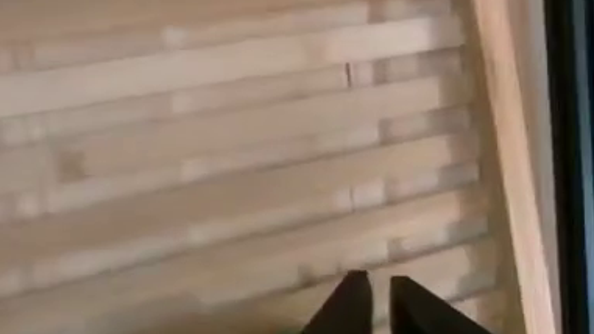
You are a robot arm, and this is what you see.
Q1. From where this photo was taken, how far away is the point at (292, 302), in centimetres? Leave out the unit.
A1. 21.8

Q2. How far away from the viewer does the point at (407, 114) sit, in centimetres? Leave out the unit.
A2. 22.9

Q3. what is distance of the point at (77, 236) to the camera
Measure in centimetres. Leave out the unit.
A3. 20.0

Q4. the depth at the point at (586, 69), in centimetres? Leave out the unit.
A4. 23.7

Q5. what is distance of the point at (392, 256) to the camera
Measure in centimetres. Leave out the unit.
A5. 22.9

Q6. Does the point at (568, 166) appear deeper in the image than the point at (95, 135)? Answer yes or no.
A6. Yes.

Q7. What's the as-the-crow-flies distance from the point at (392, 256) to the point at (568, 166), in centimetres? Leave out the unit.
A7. 9.9

